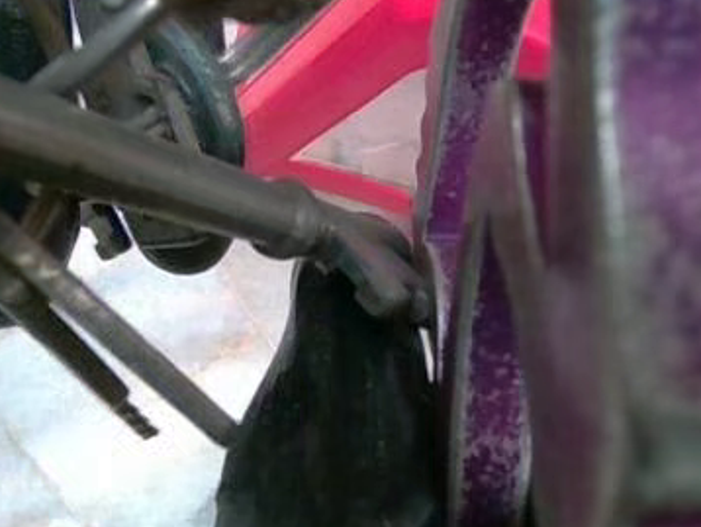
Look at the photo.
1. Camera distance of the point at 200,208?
around 6.8 cm
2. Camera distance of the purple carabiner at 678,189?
around 5.2 cm
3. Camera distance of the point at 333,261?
around 7.5 cm
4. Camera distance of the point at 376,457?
around 6.2 cm
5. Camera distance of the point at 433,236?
around 7.8 cm
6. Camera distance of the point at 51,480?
around 63.5 cm
